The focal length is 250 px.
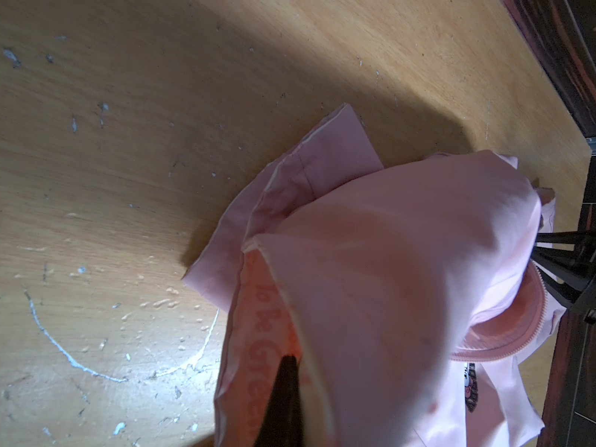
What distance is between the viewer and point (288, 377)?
73 millimetres

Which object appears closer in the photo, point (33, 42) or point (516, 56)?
point (33, 42)

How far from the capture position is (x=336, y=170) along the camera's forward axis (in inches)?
8.21

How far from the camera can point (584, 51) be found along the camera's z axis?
0.41 metres

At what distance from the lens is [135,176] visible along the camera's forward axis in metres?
0.15

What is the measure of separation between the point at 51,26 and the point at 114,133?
0.05 meters

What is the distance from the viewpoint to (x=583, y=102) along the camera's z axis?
0.51m

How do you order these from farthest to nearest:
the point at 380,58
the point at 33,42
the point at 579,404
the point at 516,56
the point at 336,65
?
the point at 579,404, the point at 516,56, the point at 380,58, the point at 336,65, the point at 33,42

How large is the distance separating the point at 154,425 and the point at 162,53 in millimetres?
218

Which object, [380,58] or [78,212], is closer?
[78,212]

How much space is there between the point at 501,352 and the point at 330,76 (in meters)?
0.24

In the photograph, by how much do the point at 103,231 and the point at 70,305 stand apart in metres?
0.04

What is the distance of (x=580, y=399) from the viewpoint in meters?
0.55

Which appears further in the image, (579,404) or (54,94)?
(579,404)

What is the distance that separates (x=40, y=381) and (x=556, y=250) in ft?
1.53

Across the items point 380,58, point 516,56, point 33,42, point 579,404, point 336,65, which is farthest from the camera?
point 579,404

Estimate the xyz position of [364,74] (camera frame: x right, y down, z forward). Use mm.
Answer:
(61, -126, 229)

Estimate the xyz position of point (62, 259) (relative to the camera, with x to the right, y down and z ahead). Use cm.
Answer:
(-12.6, 1.8, 13.4)

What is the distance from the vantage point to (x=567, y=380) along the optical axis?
56.6cm

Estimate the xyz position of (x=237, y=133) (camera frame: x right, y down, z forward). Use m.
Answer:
(-0.042, -0.059, 0.176)

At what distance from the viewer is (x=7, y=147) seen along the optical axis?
0.12 m

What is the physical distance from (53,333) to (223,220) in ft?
0.35

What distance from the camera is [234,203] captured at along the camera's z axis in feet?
0.58
